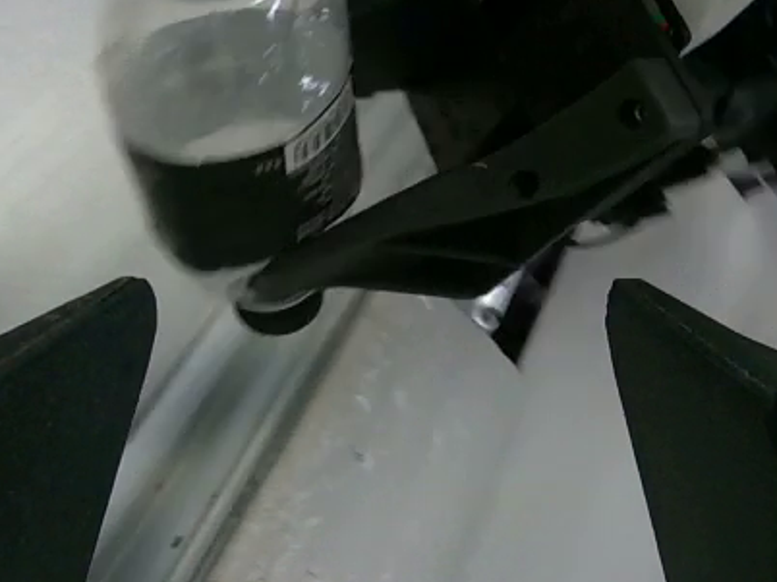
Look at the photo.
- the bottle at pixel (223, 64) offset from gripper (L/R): 3.8 cm left
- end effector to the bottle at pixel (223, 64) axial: 6.0 cm
